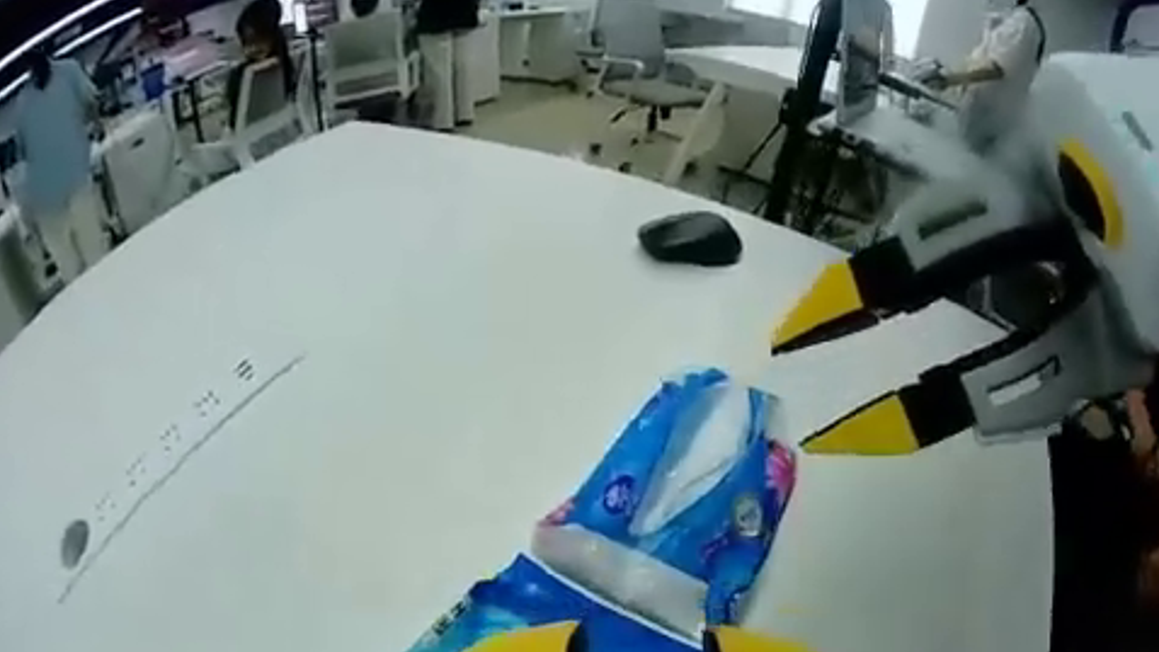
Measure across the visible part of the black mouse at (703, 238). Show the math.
Physical size ≈ 9.9 cm
Edges: (638, 238), (740, 238)
Size in the image = 740 − 638 = 102 px
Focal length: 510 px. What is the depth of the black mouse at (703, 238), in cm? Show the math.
Depth = focal length × physical size ÷ size in the image = 510 × 9.9 ÷ 102 = 49.5 cm
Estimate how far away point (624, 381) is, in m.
0.348
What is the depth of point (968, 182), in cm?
13.7
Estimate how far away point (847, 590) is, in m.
0.254
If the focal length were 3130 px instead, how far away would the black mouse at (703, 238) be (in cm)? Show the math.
Depth = focal length × physical size ÷ size in the image = 3130 × 9.9 ÷ 102 = 303.8 cm
